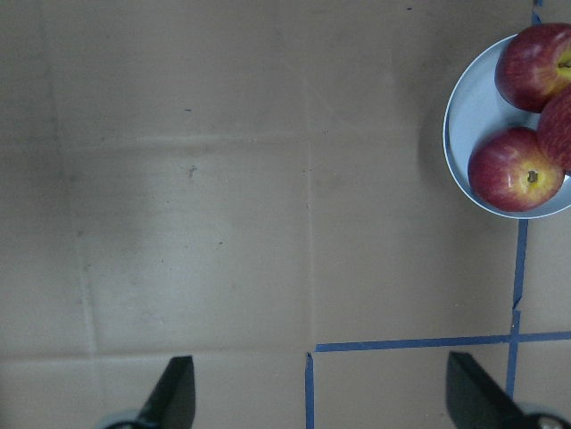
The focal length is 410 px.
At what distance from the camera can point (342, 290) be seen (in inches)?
18.20

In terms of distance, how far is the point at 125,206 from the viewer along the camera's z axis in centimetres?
43.6

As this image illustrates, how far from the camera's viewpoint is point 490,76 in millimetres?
408

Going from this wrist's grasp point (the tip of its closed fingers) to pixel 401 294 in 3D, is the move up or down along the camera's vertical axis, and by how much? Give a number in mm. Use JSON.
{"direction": "down", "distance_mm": 30}

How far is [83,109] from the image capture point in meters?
0.41

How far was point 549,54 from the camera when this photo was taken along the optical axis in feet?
1.13

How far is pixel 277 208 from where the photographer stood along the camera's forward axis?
441 mm

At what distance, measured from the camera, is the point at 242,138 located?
425mm

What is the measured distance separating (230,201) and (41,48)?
0.23 metres

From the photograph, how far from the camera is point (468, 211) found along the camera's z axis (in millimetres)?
447

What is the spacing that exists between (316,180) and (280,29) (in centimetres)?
15.2

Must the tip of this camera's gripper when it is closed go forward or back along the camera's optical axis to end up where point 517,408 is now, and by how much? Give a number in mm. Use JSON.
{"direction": "back", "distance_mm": 51}

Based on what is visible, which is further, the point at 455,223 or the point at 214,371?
the point at 214,371

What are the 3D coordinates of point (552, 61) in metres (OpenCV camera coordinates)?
(0.223, -0.130, 0.345)

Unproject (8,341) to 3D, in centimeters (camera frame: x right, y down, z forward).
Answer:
(-31.4, 14.2, 46.5)

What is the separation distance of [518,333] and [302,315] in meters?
0.25

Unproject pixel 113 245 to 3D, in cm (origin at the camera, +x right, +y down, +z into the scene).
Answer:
(-18.6, 3.2, 44.5)

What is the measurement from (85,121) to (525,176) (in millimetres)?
423

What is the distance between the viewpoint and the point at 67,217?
437mm

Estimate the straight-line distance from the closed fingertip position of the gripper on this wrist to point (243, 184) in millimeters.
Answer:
295

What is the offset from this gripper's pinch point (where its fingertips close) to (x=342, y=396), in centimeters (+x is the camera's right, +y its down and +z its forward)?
(5.4, 15.6, 33.0)

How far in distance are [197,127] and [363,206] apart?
19.1 centimetres

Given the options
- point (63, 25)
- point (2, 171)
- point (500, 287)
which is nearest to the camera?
point (63, 25)

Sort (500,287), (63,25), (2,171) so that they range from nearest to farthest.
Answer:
1. (63,25)
2. (2,171)
3. (500,287)

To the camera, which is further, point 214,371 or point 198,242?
point 214,371

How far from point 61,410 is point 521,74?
1.965 feet
